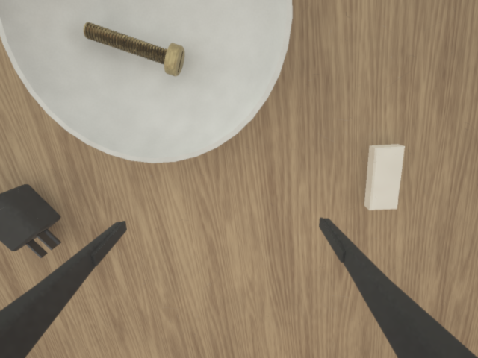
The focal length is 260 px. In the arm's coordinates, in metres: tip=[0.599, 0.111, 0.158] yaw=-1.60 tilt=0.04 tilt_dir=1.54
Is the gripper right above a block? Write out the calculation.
Block: at (384, 177)
Spot straight below the gripper: (231, 182)
Offset right in the picture ~ 0.113 m
Offset up in the picture ~ 0.008 m
Picture right, in the arm's axes = (cos(yaw), sin(yaw)) = (cos(-1.60), sin(-1.60)) = (-0.029, -1.000)
Picture up, in the arm's axes = (-sin(yaw), cos(yaw)) = (1.000, -0.029)
Move = offset right * picture right + offset up * picture up = 0.113 * (-0.029, -1.000) + 0.008 * (1.000, -0.029) = (0.005, -0.113) m
Goal = tip + move = (0.599, 0.111) + (0.005, -0.113) = (0.604, -0.002) m
Length of the move = sqrt(0.005**2 + (-0.113)**2) = 0.113 m
Lined up (within 0.02 m)? 0.113 >= 0.02, so no
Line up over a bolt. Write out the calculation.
Bolt: at (138, 47)
Spot straight below the gripper: (231, 182)
Offset right in the picture ~ -0.055 m
Offset up in the picture ~ 0.095 m
Picture right, in the arm's axes = (cos(yaw), sin(yaw)) = (cos(-1.60), sin(-1.60)) = (-0.029, -1.000)
Picture up, in the arm's axes = (-sin(yaw), cos(yaw)) = (1.000, -0.029)
Move = offset right * picture right + offset up * picture up = -0.055 * (-0.029, -1.000) + 0.095 * (1.000, -0.029) = (0.097, 0.052) m
Goal = tip + move = (0.599, 0.111) + (0.097, 0.052) = (0.696, 0.163) m
Length of the move = sqrt(0.097**2 + 0.052**2) = 0.110 m
Lined up before the move (within 0.02 m)? 0.110 >= 0.02, so no
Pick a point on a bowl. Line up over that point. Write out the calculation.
Bowl: at (139, 89)
Spot straight below the gripper: (231, 182)
Offset right in the picture ~ -0.064 m
Offset up in the picture ~ 0.072 m
Picture right, in the arm's axes = (cos(yaw), sin(yaw)) = (cos(-1.60), sin(-1.60)) = (-0.029, -1.000)
Picture up, in the arm's axes = (-sin(yaw), cos(yaw)) = (1.000, -0.029)
Move = offset right * picture right + offset up * picture up = -0.064 * (-0.029, -1.000) + 0.072 * (1.000, -0.029) = (0.074, 0.062) m
Goal = tip + move = (0.599, 0.111) + (0.074, 0.062) = (0.673, 0.173) m
Length of the move = sqrt(0.074**2 + 0.062**2) = 0.097 m
Lined up before the move (within 0.02 m)? 0.097 >= 0.02, so no
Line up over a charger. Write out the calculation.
Charger: at (27, 220)
Spot straight below the gripper: (231, 182)
Offset right in the picture ~ -0.151 m
Offset up in the picture ~ -0.020 m
Picture right, in the arm's axes = (cos(yaw), sin(yaw)) = (cos(-1.60), sin(-1.60)) = (-0.029, -1.000)
Picture up, in the arm's axes = (-sin(yaw), cos(yaw)) = (1.000, -0.029)
Move = offset right * picture right + offset up * picture up = -0.151 * (-0.029, -1.000) + (-0.020) * (1.000, -0.029) = (-0.016, 0.152) m
Goal = tip + move = (0.599, 0.111) + (-0.016, 0.152) = (0.583, 0.263) m
Length of the move = sqrt((-0.016)**2 + 0.152**2) = 0.153 m
Lined up before the move (within 0.02 m)? 0.153 >= 0.02, so no
